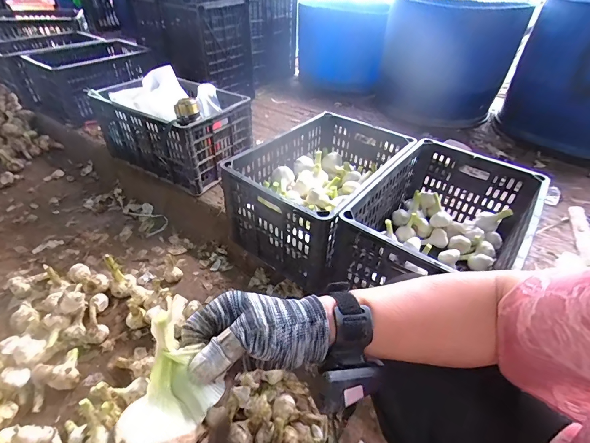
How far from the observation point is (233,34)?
1.401 m

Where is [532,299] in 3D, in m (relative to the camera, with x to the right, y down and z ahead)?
(0.204, 0.067, 0.278)

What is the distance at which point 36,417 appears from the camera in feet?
2.034

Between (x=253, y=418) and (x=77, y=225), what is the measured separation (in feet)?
2.773

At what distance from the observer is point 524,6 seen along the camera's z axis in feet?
3.543

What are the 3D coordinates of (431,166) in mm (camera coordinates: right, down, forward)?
(357, -143, 844)

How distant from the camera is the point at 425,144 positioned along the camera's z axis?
809 millimetres

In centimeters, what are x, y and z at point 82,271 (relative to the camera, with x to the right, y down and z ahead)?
(-55.9, 13.1, 85.1)

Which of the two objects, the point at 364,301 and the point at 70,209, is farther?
the point at 70,209

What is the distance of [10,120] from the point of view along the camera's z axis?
1343 millimetres

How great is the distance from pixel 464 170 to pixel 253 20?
1237 mm

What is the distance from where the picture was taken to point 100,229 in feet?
3.384

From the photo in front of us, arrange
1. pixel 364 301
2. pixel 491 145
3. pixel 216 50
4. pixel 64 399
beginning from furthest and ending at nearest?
pixel 216 50, pixel 491 145, pixel 64 399, pixel 364 301

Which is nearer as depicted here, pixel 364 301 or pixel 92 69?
pixel 364 301

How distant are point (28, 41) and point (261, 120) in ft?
4.289

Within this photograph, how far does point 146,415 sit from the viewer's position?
0.230 metres

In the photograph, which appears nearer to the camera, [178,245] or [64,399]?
[64,399]

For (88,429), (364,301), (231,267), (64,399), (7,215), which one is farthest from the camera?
(7,215)

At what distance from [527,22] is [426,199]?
3.352 ft

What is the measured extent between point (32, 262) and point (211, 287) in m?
0.527

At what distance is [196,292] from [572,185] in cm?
124.4

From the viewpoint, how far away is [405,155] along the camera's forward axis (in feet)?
2.559

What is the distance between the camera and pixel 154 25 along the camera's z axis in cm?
139.2
